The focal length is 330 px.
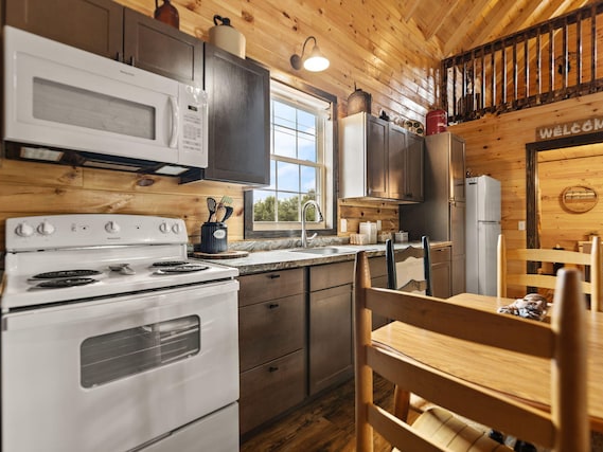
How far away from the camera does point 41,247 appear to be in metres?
1.51

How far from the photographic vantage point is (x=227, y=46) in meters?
2.14

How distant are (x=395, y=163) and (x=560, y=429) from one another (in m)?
3.29

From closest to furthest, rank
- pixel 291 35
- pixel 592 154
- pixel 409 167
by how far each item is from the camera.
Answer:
pixel 291 35
pixel 409 167
pixel 592 154

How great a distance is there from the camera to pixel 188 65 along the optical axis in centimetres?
183

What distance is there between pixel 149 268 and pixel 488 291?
3.92 metres

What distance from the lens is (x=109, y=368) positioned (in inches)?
46.5

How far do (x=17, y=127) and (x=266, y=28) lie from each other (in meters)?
2.02

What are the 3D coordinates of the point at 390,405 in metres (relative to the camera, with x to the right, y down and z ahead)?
(0.56, 1.12, 2.03)

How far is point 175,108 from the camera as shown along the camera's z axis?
1.69 meters

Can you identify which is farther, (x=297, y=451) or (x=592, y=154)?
(x=592, y=154)

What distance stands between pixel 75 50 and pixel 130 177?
26.9 inches

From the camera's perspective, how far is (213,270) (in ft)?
4.91

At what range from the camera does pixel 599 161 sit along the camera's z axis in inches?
224

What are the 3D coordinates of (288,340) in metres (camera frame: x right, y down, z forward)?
(-0.07, 0.65, 1.88)

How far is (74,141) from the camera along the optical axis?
4.70 ft

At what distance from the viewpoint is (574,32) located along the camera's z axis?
5.55 m

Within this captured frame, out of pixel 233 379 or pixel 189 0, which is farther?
pixel 189 0

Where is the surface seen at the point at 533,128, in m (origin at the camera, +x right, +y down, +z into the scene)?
(3.01, -1.26, 4.14)

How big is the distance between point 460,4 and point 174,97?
198 inches

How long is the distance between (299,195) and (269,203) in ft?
1.26

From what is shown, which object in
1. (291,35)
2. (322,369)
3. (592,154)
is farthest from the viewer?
(592,154)

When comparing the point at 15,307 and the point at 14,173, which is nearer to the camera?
the point at 15,307
